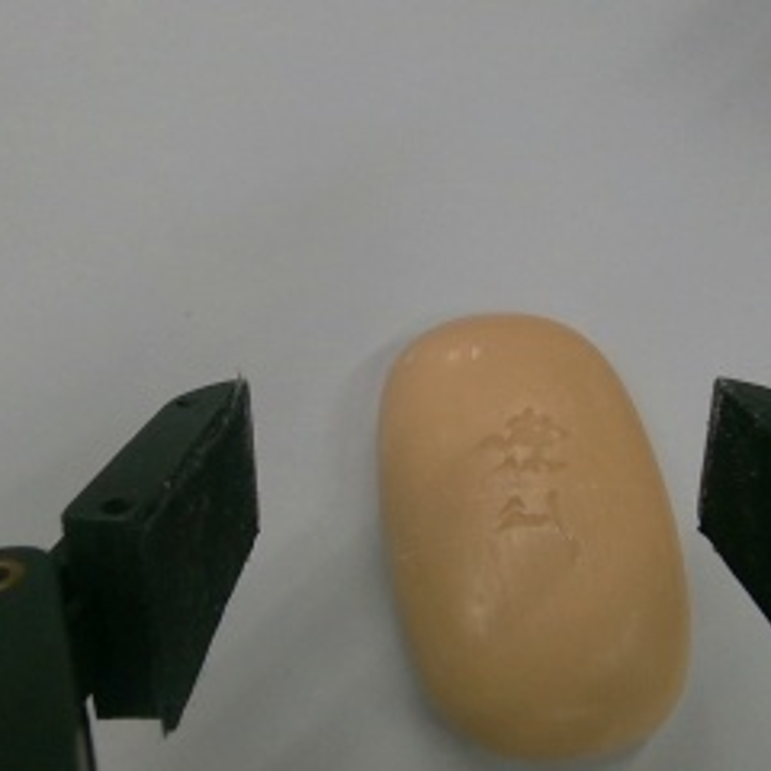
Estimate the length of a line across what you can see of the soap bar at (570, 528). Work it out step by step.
Physical size ≈ 5.5 cm
Endpoints: (391, 565), (668, 509)
Apparent size = √((668 − 391)² + (565 − 509)²) = 283 px
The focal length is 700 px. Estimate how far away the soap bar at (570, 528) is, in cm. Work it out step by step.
Depth = focal length × physical size / apparent size = 700 × 5.5 / 283 = 13.6 cm
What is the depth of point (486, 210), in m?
0.199
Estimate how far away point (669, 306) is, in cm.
18.6
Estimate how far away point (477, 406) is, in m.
0.144
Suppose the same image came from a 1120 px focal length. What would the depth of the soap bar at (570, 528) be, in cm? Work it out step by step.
Depth = focal length × physical size / apparent size = 1120 × 5.5 / 283 = 21.8 cm
